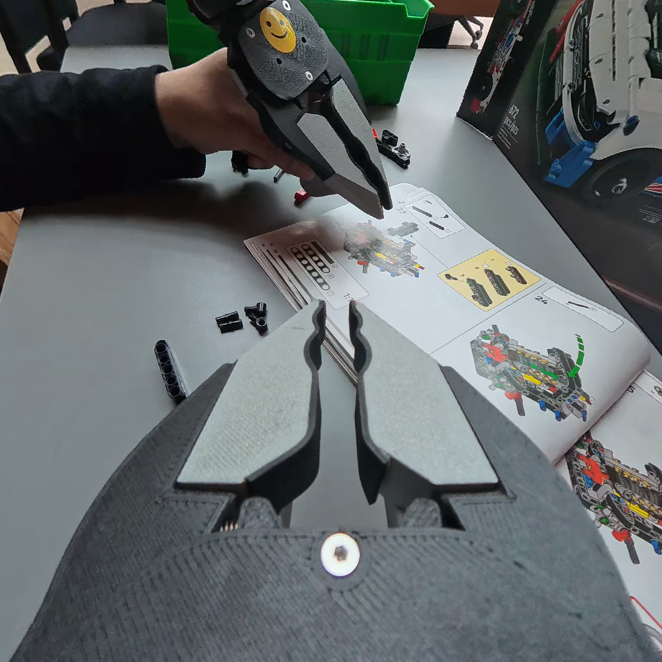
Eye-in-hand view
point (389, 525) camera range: 0.164 m
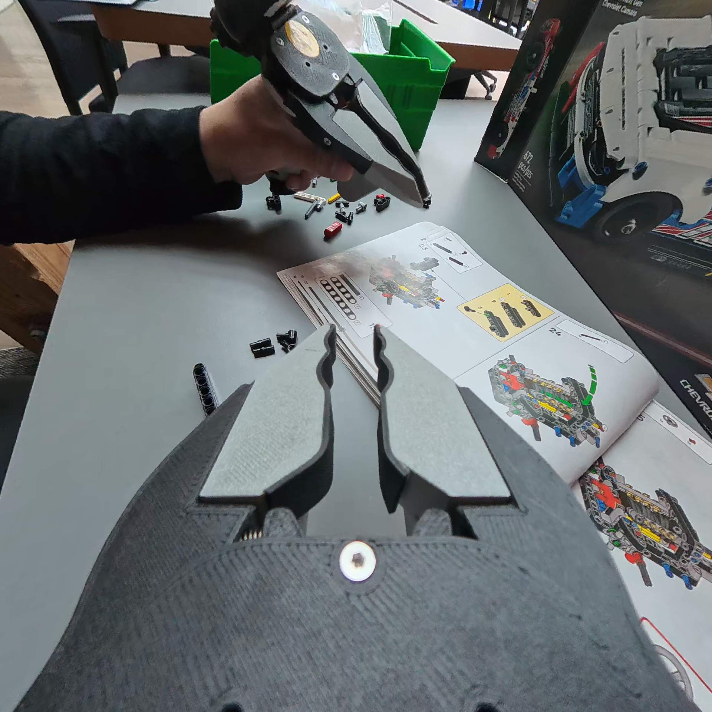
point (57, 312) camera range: 0.232 m
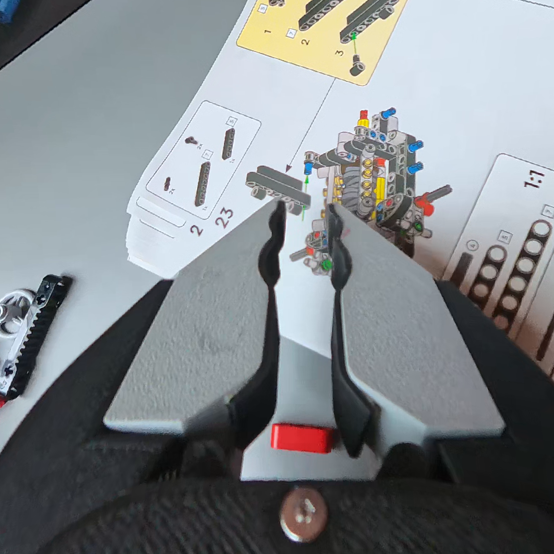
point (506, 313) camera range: 0.145 m
